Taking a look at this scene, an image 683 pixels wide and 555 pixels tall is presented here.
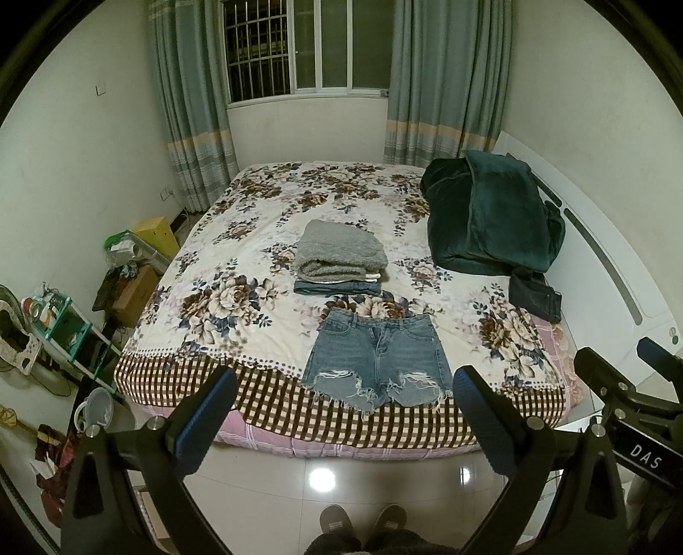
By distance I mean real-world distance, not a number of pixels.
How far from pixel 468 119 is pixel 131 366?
2.506 metres

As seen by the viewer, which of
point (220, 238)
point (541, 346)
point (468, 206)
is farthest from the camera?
point (220, 238)

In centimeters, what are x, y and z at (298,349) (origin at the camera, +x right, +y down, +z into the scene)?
(-14.4, 19.7, 81.6)

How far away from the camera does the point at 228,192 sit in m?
1.584

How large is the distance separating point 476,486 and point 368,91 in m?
2.613

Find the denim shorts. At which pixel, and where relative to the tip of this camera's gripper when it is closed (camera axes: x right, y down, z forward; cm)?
(378, 363), offset (10.9, 19.9, 65.6)

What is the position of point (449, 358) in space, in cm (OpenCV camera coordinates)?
(35.5, 23.5, 80.1)

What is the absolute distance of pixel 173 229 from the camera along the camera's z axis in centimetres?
210.5

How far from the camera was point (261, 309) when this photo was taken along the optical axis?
918 mm

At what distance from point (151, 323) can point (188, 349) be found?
0.276m

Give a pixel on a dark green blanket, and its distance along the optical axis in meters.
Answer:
[491, 218], 0.963 meters

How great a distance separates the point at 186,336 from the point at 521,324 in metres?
1.308

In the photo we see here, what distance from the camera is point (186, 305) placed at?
0.930 metres

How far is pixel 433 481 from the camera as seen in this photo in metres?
0.876

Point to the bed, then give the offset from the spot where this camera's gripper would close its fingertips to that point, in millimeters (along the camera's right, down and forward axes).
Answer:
(239,273), offset (-435, -96, 906)

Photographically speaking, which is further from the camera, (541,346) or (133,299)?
(133,299)

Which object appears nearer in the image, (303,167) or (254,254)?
(254,254)

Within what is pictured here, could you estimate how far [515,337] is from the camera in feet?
2.777

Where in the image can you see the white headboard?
(606, 273)

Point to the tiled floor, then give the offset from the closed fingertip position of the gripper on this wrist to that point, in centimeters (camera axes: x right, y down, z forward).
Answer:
(384,483), offset (18.0, 81.1, 76.6)

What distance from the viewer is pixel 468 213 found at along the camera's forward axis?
3.388ft

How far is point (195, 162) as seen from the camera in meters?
1.903
